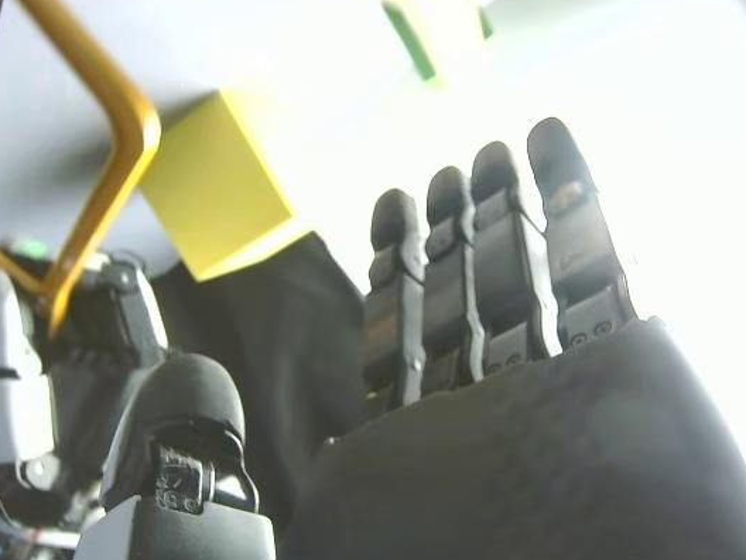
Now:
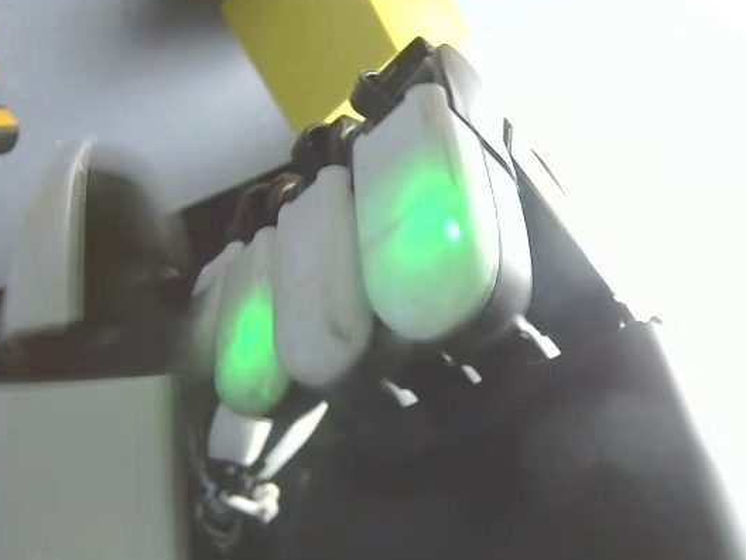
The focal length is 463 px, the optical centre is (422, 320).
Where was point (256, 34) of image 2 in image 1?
[162, 190]
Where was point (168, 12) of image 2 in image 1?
[81, 166]
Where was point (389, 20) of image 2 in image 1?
[287, 195]
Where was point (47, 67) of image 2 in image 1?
out of view
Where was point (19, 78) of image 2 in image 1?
out of view
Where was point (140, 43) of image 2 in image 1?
[45, 188]
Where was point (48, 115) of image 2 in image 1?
out of view
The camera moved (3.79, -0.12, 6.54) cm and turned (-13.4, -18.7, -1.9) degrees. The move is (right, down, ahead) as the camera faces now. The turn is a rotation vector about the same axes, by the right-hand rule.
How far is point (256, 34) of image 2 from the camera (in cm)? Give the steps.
In image 1: (162, 190)
Lens distortion: small
With the camera's turn undone = (162, 190) rotated by (13.4, 18.7, 1.9) degrees = (327, 80)
Parallax in x = 327 - 256 = 71 px
Pixels from centre = 327 - 422 = -95 px
Depth = (focal length * move right - pixels from centre * move ahead) / parallax = (463 * 3.79 - (-95) * 6.54) / 71 = (1754.77 - (-621.3)) / 71 = 2376.07 / 71 = 33.5 cm
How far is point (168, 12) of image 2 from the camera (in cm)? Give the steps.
In image 1: (81, 166)
Lens distortion: small
With the camera's turn undone = (81, 166) rotated by (13.4, 18.7, 1.9) degrees = (259, 63)
Parallax in x = 259 - 168 = 91 px
Pixels from centre = 259 - 422 = -163 px
Depth = (focal length * move right - pixels from centre * move ahead) / parallax = (463 * 3.79 - (-163) * 6.54) / 91 = (1754.77 - (-1066.02)) / 91 = 2820.79 / 91 = 31.0 cm
